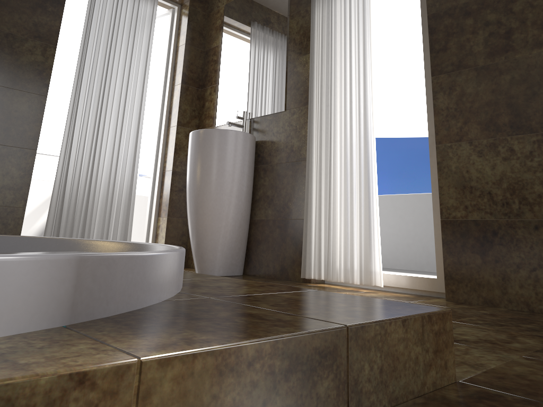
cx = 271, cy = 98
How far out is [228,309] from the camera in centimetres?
77

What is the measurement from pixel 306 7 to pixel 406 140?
14389 mm

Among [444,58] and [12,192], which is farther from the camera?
[12,192]

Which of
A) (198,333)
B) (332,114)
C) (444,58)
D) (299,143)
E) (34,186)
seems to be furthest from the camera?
(34,186)

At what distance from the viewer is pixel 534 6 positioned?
6.83 feet

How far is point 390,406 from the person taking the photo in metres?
0.70

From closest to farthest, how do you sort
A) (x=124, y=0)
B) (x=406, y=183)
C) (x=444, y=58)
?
(x=444, y=58) → (x=124, y=0) → (x=406, y=183)

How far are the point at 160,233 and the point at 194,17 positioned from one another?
182cm

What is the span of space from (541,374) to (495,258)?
1125 millimetres

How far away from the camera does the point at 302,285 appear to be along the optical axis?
8.12ft

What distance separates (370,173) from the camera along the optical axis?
2.48 metres

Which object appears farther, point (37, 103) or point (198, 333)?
point (37, 103)

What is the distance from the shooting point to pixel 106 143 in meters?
3.20

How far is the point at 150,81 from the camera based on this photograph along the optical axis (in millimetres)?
4036

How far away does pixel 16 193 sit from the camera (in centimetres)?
278

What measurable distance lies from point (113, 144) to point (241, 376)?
2901 millimetres

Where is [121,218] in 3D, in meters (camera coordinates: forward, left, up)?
(3.20, 1.05, -0.84)

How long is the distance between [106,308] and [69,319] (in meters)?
0.07

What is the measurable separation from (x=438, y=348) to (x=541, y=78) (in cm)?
155

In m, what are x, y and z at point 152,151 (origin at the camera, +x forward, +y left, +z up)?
(3.78, 0.98, -0.44)

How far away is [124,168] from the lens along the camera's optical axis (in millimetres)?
3246

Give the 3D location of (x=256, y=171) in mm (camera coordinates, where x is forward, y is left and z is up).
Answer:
(3169, 105, -507)

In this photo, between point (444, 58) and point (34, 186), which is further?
point (34, 186)
